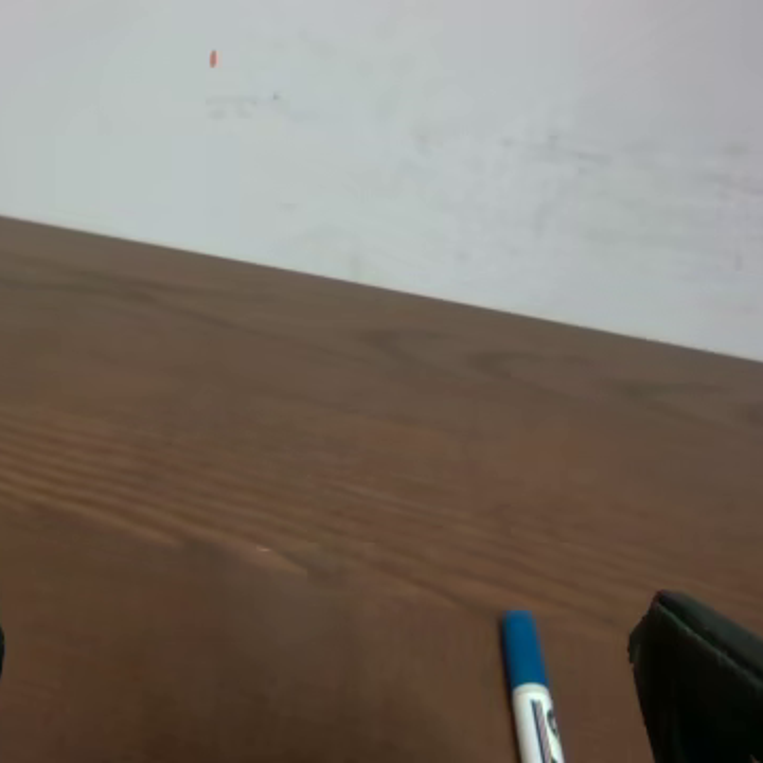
[request] Gripper needs to face the blue marker seen at column 526, row 675. What's the shift across and up/down, in millimeters?
[reply] 86 to the right; 154 down
[request] would 200 mm of forward travel leave the gripper short of the blue marker seen at column 526, row 675
[reply] No.
